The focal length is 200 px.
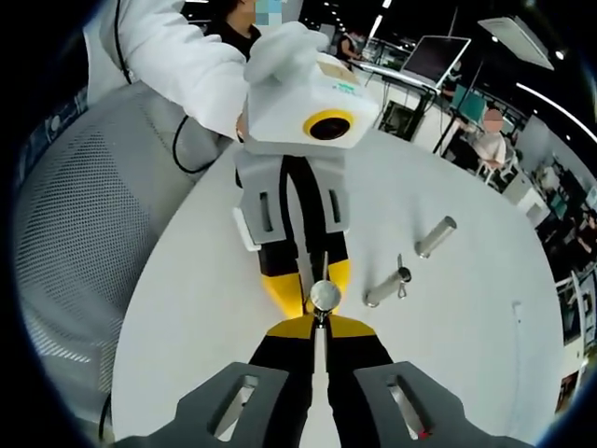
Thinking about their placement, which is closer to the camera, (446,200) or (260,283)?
(260,283)

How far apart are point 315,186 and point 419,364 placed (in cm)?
19.9

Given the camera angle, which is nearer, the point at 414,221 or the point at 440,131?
the point at 414,221

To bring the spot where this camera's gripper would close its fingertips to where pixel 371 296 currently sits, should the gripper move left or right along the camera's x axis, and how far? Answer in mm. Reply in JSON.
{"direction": "right", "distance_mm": 53}

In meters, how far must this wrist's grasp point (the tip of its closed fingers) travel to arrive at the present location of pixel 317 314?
0.013

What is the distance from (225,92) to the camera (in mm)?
133

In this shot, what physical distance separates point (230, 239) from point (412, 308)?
208mm

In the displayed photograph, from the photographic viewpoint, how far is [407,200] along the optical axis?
29.3 centimetres

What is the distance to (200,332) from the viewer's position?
13.4 cm

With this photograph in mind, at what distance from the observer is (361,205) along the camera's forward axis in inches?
10.29

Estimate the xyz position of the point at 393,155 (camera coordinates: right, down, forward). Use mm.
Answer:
(180, -158, 382)

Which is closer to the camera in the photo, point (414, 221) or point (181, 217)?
point (181, 217)

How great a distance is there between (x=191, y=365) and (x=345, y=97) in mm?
214

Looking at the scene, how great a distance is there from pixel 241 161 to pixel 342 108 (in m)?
0.071

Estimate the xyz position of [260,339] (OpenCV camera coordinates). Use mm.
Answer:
(-41, 92, 144)

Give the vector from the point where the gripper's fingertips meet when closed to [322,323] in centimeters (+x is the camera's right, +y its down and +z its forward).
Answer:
(0.4, -0.4, -1.4)

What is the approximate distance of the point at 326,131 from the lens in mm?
99

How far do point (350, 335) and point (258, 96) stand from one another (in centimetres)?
13.5

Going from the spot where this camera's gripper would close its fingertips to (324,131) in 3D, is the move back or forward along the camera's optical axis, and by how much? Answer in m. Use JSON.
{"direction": "back", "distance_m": 0.027}

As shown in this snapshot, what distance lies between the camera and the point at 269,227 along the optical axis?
4.89 inches

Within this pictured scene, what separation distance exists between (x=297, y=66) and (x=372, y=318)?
0.670ft

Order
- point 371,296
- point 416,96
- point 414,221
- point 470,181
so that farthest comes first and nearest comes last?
point 416,96
point 470,181
point 414,221
point 371,296

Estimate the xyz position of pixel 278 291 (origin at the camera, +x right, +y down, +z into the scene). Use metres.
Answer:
(-0.020, 0.040, 0.121)

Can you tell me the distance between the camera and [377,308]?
0.178 m

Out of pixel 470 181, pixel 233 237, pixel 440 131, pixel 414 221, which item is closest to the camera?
pixel 233 237

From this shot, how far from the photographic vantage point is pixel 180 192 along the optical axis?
237mm

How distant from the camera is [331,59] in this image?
8.3 centimetres
